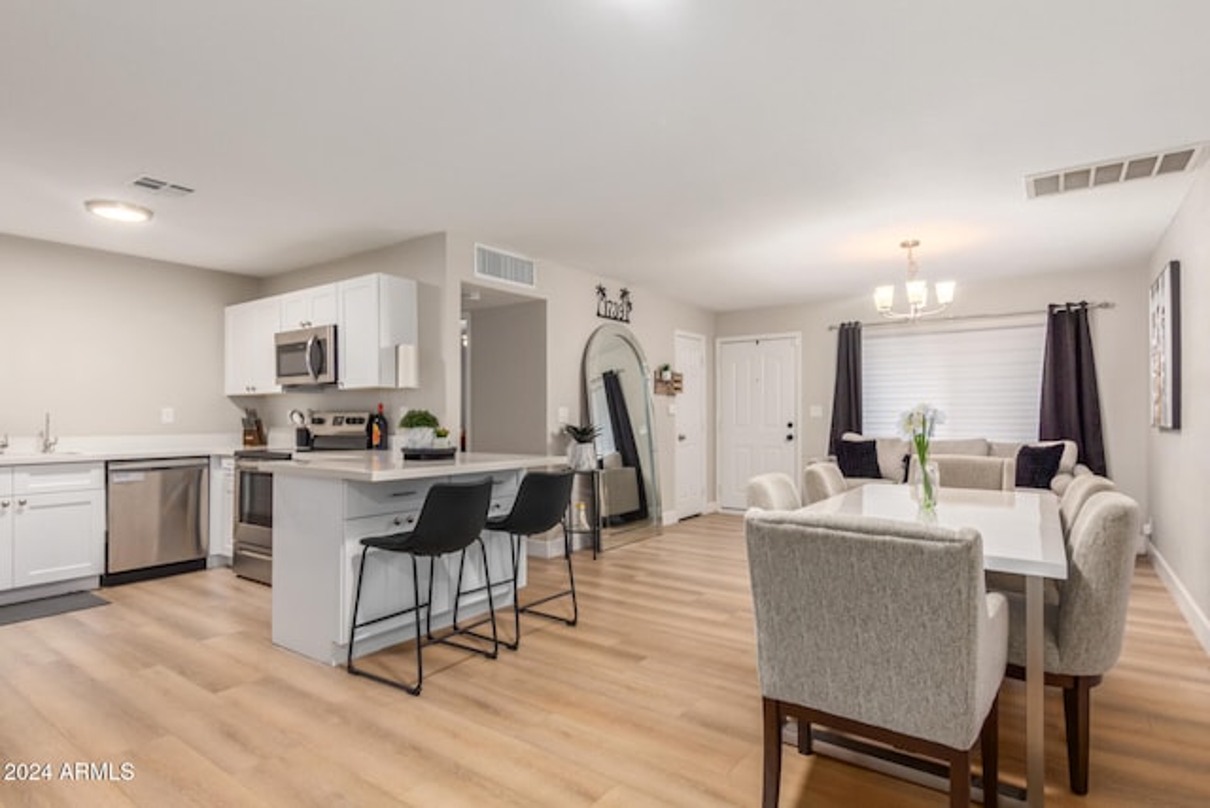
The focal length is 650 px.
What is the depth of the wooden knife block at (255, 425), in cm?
564.3
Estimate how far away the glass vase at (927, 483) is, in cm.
258.4
